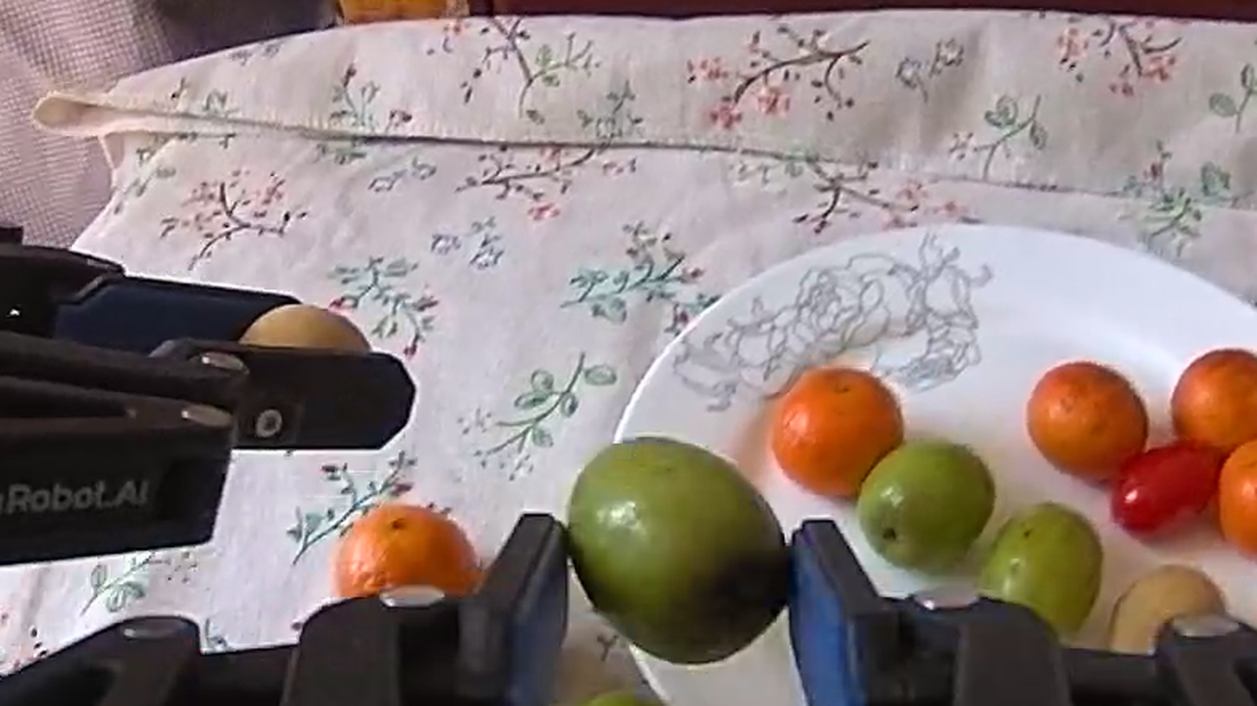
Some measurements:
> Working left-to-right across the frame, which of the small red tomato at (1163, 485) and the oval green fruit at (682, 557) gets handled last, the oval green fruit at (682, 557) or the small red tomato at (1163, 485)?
the small red tomato
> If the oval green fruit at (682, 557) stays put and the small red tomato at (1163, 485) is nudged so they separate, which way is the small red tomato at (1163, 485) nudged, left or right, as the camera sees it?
right
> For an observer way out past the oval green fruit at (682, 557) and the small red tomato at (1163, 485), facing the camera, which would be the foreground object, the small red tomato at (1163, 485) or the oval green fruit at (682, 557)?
the small red tomato
